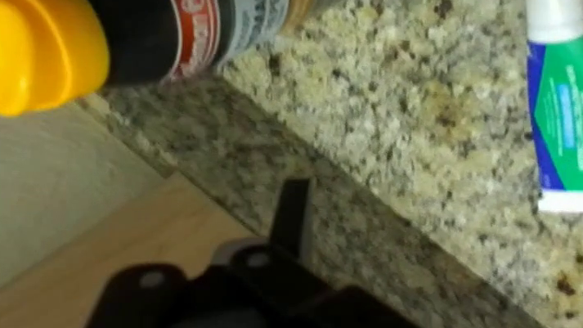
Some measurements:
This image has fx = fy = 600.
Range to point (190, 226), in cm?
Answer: 30.9 cm
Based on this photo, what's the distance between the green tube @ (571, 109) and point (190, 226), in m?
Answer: 0.190 m
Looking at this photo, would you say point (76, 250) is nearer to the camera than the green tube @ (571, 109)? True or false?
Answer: False
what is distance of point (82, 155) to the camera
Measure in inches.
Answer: 13.1 in
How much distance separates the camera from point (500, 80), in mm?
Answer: 277 mm
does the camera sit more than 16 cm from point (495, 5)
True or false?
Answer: True
